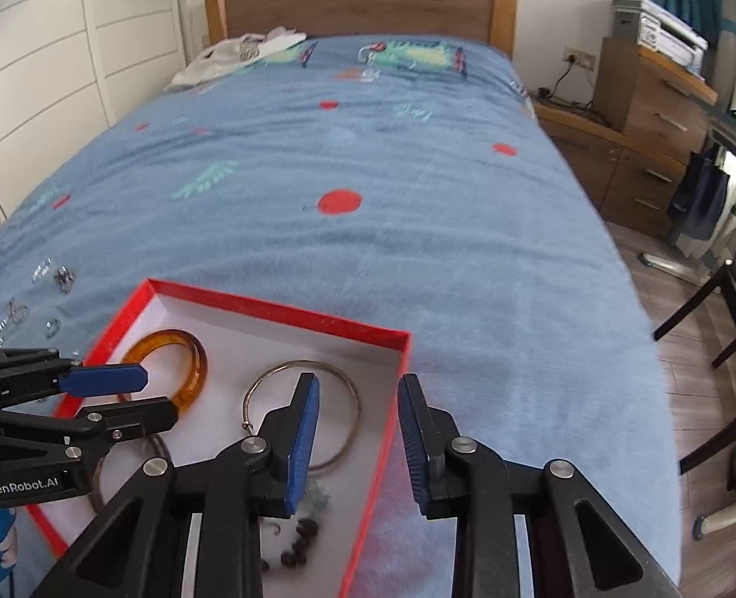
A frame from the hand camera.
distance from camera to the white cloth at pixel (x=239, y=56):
97 centimeters
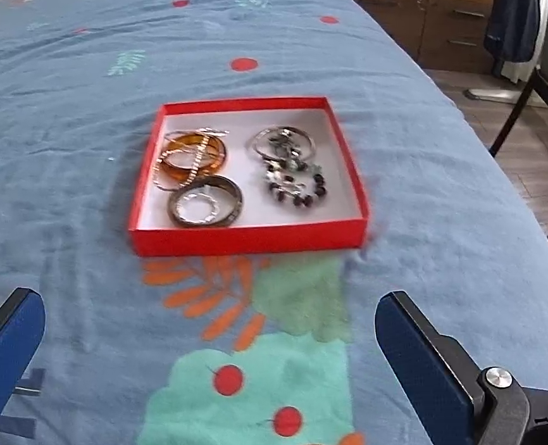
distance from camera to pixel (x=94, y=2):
85 centimeters
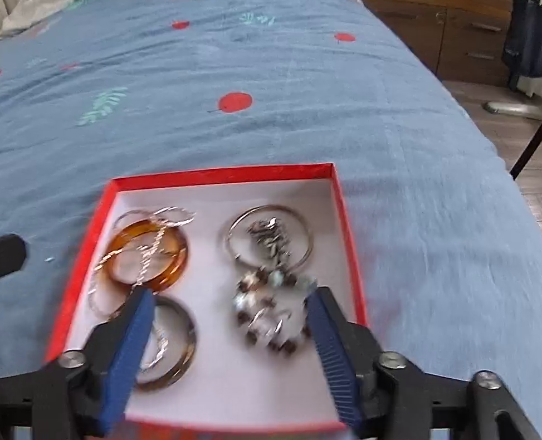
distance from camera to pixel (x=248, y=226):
29 centimeters
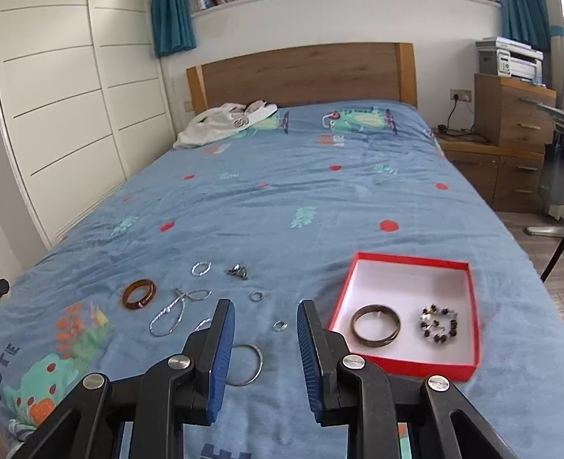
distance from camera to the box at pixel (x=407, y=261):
45 centimeters
